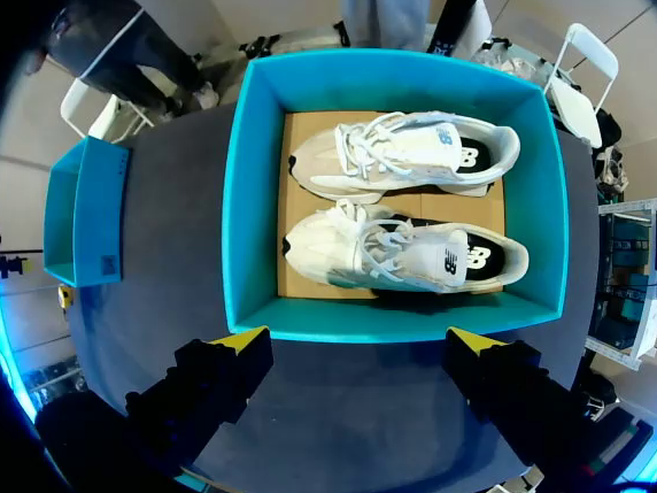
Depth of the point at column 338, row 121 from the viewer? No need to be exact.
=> Approximately 33 centimetres.
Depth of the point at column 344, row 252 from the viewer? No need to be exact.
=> Approximately 25 centimetres.
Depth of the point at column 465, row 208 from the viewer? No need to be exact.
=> Approximately 31 centimetres.
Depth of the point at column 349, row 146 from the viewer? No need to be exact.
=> Approximately 25 centimetres.
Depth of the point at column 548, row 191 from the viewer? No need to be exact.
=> Approximately 20 centimetres.
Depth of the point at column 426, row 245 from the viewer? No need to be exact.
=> Approximately 22 centimetres.
